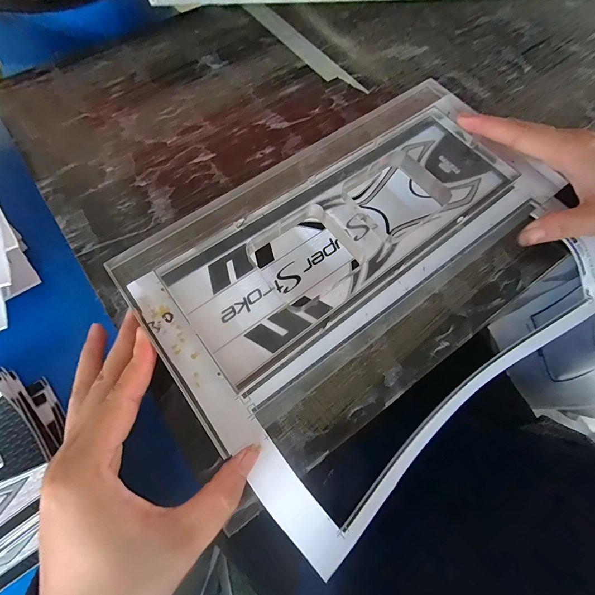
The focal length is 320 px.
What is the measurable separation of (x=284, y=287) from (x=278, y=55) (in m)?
0.269

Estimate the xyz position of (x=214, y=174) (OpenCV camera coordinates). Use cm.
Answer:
(-7.2, -10.6, 28.0)

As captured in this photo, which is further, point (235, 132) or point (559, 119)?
point (559, 119)

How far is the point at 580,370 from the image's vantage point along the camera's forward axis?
0.439 metres

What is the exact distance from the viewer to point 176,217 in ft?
0.857

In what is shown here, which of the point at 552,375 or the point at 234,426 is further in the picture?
the point at 552,375

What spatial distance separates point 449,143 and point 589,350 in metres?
0.337

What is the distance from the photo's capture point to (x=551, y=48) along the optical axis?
36.8 cm

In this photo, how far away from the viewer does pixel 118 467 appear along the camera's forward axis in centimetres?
16.5

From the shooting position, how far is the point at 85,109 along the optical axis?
1.001ft

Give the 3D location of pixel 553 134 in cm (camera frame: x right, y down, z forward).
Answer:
(19.3, -12.3, 24.5)

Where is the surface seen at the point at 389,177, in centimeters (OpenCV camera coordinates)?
(7.9, -10.3, 28.0)

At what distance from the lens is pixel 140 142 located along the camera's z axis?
0.956 ft

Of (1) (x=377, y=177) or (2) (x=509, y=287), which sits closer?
(2) (x=509, y=287)

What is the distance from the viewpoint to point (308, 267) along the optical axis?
0.248 meters

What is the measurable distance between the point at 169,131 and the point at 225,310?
189 mm

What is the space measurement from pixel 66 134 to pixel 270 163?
18.7 centimetres

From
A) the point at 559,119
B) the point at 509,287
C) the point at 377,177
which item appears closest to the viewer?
the point at 509,287

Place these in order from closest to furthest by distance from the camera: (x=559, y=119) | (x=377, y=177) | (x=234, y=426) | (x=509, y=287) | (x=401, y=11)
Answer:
(x=234, y=426) → (x=509, y=287) → (x=377, y=177) → (x=559, y=119) → (x=401, y=11)

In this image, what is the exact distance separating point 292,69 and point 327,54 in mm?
43

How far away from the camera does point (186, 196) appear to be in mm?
271

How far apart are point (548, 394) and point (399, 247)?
44.2cm

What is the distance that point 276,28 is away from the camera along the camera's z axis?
35.7 centimetres
